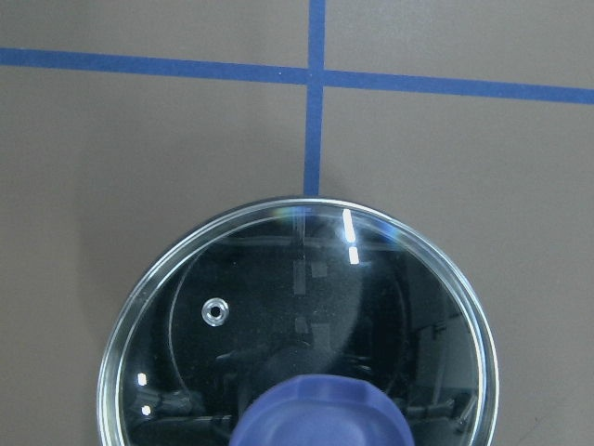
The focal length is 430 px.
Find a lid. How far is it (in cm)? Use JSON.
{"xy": [221, 301], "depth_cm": 24.2}
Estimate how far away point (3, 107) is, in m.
0.249
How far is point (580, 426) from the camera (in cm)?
30.4
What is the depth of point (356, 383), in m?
0.157
